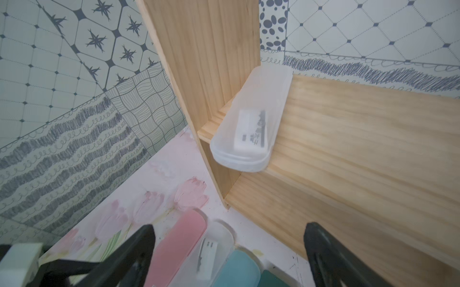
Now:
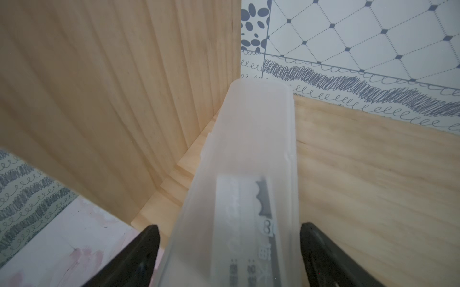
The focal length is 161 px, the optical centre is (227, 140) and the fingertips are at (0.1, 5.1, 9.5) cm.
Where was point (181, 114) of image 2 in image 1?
[221, 81]
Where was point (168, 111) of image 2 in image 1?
[216, 77]
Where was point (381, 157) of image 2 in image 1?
[344, 105]
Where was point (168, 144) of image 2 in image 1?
[215, 96]
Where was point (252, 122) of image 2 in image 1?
[262, 87]
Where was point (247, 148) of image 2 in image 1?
[257, 99]
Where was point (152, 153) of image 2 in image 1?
[208, 98]
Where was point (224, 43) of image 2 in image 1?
[248, 43]
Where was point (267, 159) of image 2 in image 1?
[267, 103]
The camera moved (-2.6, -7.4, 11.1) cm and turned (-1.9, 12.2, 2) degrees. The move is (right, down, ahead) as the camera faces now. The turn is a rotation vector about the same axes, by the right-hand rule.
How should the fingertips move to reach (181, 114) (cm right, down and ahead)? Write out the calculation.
Same point in image 1: (221, 81)
Lens distortion: small, but non-square pixels can throw off triangulation
Depth by eye ≈ 13.2 cm
Right of the camera = (x − centre x) × depth / focal length = (181 − 227) × 13.2 / 161 = -3.8 cm
Down from the camera = (y − centre y) × depth / focal length = (114 − 140) × 13.2 / 161 = -2.1 cm
From the fingertips = (right, down, depth) − fingertips = (-3.8, -2.1, 13.2) − (0.1, 5.1, 9.5) = (-3.9, -7.2, 3.7) cm
Between the fingers? no
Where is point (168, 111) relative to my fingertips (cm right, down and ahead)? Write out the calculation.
Same point in image 1: (216, 77)
Lens distortion: small, but non-square pixels can throw off triangulation
Depth by eye ≈ 11.8 cm
Right of the camera = (x − centre x) × depth / focal length = (168 − 227) × 11.8 / 161 = -4.3 cm
Down from the camera = (y − centre y) × depth / focal length = (111 − 140) × 11.8 / 161 = -2.1 cm
From the fingertips = (right, down, depth) − fingertips = (-4.3, -2.1, 11.8) − (0.1, 5.1, 9.5) = (-4.4, -7.2, 2.3) cm
Between the fingers? no
